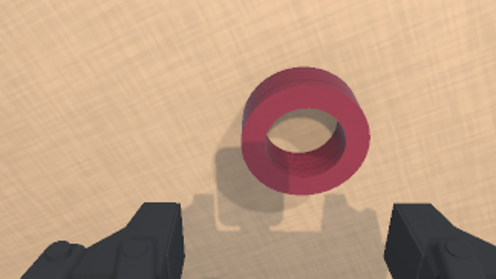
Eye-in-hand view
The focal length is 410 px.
how far r the fingers from the roll of tape at (313, 163)
Tell me briefly. Answer: approx 8 centimeters
